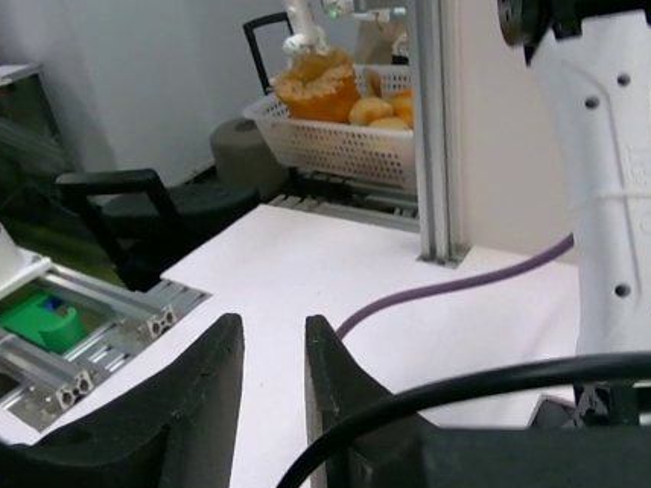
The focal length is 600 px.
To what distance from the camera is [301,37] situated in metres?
1.262

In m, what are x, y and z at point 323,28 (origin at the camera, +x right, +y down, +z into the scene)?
(-0.007, -0.515, 1.428)

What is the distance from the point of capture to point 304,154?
959 mm

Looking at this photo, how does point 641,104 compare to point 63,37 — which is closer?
point 641,104

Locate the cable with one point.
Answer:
[406,402]

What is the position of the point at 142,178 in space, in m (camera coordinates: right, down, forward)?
(-0.288, -0.103, 0.923)

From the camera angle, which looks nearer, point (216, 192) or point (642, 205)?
point (642, 205)

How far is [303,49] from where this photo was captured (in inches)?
48.96

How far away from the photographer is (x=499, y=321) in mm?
591

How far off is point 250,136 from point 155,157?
1.853 ft

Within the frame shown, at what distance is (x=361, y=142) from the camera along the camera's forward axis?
2.797ft

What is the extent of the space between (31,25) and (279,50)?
1.200 m

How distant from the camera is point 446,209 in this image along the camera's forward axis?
665 millimetres

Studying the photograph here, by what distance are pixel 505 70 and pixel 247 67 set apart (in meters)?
2.458

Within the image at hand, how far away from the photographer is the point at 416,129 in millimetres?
622

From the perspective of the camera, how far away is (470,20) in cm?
56.4

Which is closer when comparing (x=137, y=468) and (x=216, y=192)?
(x=137, y=468)

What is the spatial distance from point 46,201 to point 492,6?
3074 millimetres
